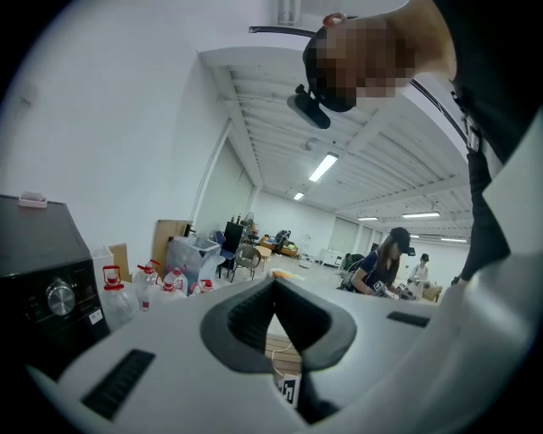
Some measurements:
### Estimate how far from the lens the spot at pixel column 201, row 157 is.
Around 148.5 centimetres.

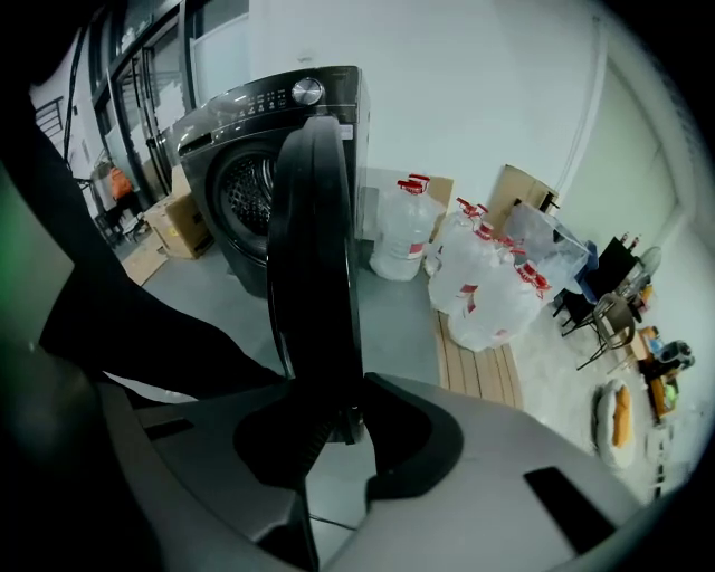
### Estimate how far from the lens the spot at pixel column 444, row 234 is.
Around 86.2 centimetres.

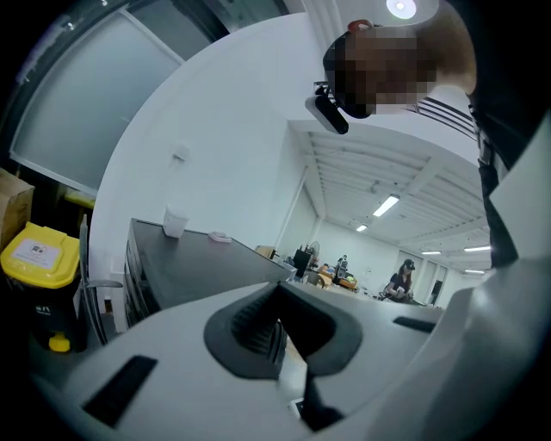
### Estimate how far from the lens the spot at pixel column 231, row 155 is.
Around 99.2 centimetres.

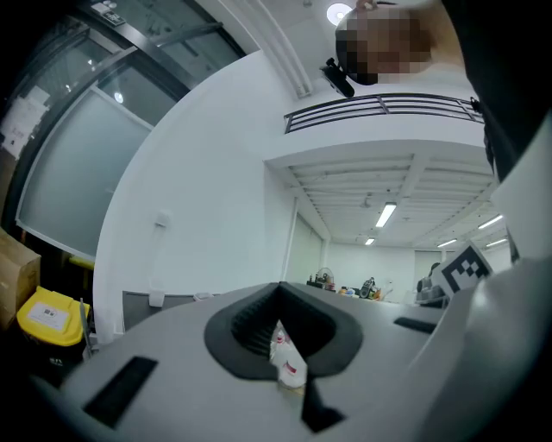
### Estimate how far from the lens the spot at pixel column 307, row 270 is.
Around 387.2 centimetres.

